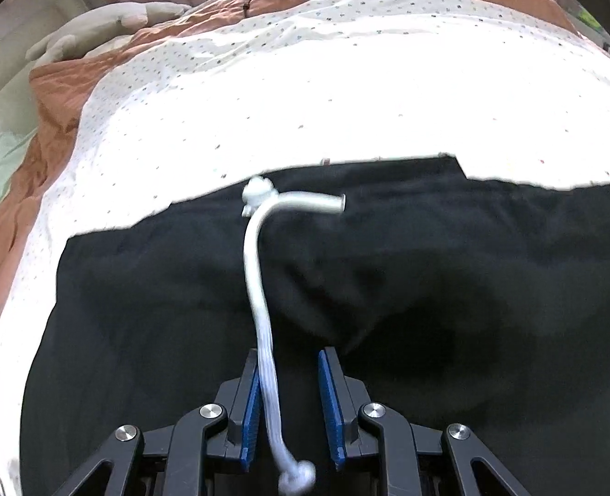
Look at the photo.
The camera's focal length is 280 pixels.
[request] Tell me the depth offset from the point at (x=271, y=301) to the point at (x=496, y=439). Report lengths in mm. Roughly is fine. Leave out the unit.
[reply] -55
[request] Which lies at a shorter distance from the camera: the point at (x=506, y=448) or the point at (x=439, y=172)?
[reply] point at (x=506, y=448)
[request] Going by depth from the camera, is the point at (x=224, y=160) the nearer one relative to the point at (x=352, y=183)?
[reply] no
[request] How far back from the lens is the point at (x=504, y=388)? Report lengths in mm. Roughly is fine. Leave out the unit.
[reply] 84
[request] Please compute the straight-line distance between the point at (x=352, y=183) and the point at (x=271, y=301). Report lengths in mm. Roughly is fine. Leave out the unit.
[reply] 75
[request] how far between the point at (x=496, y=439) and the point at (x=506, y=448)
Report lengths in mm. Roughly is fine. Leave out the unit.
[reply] 7
